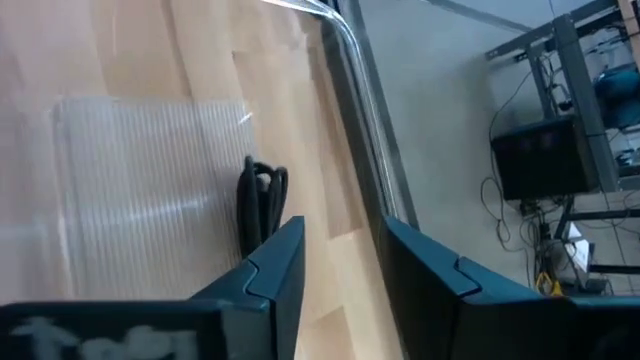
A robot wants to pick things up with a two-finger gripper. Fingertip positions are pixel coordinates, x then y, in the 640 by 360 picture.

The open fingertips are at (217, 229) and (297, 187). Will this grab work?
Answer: Yes

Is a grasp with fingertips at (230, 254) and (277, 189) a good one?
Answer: No

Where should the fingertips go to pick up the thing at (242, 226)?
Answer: [[218, 202], [291, 211]]

